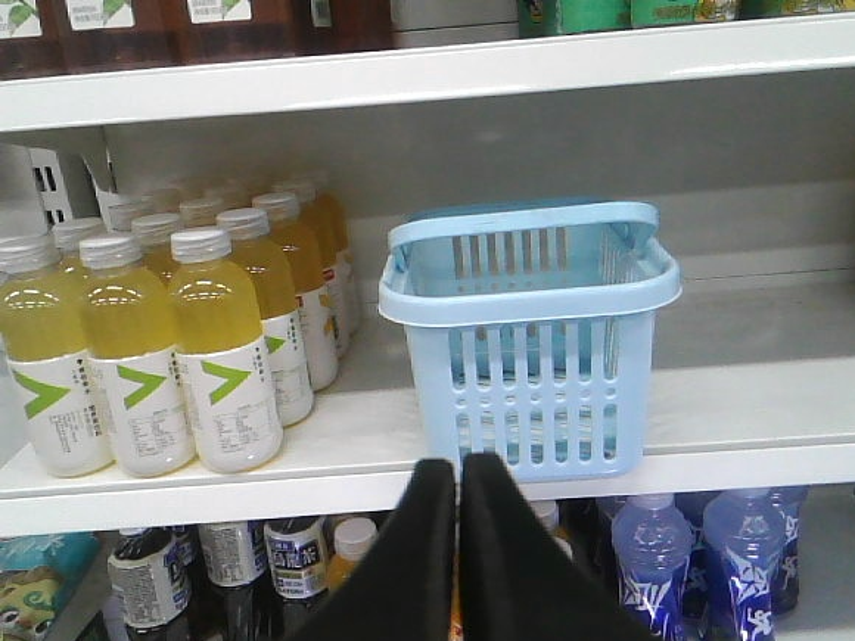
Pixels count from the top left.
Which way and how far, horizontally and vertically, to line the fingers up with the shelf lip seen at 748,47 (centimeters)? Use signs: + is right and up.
[+18.4, +6.4]
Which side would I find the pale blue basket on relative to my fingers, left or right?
right
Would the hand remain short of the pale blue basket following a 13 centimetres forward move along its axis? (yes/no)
yes
